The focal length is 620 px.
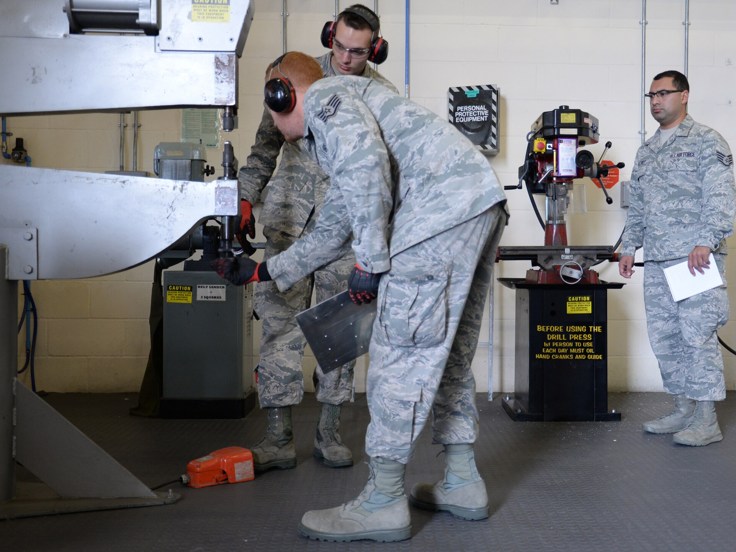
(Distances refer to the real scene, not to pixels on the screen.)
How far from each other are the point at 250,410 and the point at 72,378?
1224mm

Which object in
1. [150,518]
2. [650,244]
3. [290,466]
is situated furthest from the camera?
[650,244]

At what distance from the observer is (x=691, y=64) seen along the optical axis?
146 inches

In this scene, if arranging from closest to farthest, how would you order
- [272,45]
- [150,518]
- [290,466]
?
[150,518], [290,466], [272,45]

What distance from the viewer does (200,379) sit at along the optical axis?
119 inches

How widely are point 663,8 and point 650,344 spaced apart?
202 cm

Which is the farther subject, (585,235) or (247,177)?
(585,235)

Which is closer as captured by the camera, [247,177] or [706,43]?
[247,177]

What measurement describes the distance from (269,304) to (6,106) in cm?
99

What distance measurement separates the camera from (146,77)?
1.64m

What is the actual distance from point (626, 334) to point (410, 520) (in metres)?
2.58

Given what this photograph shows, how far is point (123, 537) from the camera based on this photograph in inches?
62.9

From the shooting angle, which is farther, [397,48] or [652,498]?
[397,48]

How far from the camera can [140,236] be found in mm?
1652

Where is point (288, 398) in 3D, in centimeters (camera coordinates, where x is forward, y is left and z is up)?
(222, 28, -43)

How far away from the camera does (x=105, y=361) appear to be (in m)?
3.66

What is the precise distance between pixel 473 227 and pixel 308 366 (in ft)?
7.73

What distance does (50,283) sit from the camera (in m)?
3.63

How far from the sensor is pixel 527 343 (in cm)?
305

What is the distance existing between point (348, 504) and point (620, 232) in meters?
2.77

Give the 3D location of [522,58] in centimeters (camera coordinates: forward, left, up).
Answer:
(368, -91, 128)

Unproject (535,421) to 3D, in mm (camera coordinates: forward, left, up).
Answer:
(3009, -808, -701)

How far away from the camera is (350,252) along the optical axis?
2.22 metres
